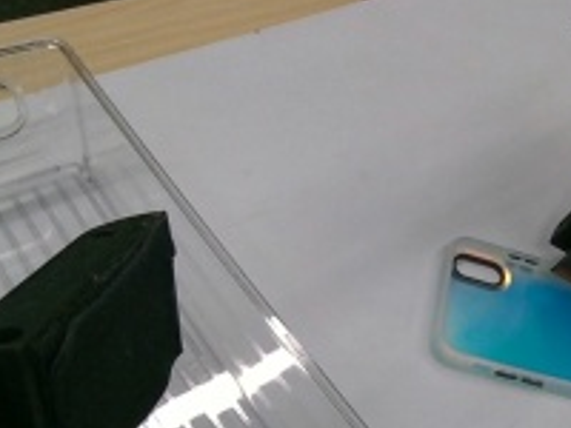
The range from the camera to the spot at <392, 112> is 39.8 centimetres.
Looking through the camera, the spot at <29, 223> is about 31.3 centimetres away.
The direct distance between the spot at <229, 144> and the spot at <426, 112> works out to 13.2 centimetres.
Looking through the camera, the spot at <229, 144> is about 36.3 centimetres away.
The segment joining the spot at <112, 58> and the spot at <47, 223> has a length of 15.8 centimetres.
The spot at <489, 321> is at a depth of 29.7 centimetres.
